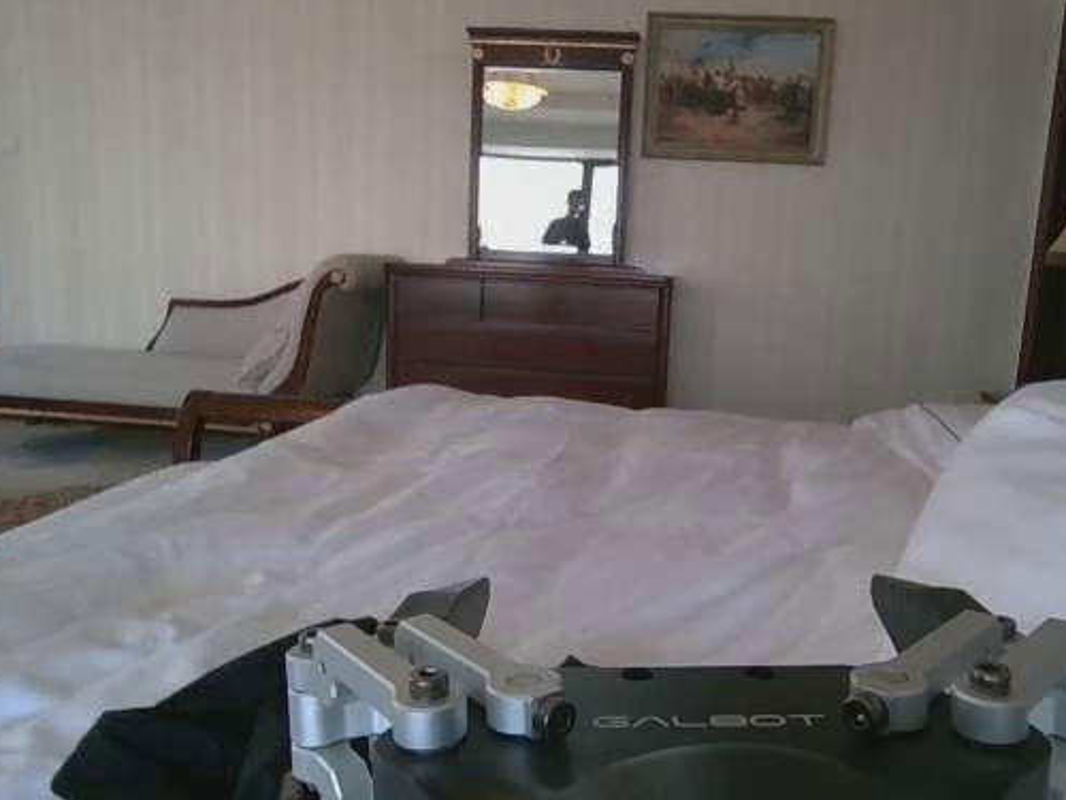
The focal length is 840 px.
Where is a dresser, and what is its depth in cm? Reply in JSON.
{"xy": [474, 325], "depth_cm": 333.3}
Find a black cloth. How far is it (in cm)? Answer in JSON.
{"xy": [186, 775], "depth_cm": 51.1}
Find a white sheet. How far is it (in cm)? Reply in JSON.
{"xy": [640, 538], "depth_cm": 100.4}
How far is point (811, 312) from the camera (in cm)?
369.6
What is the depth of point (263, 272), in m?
3.80
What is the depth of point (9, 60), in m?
3.72
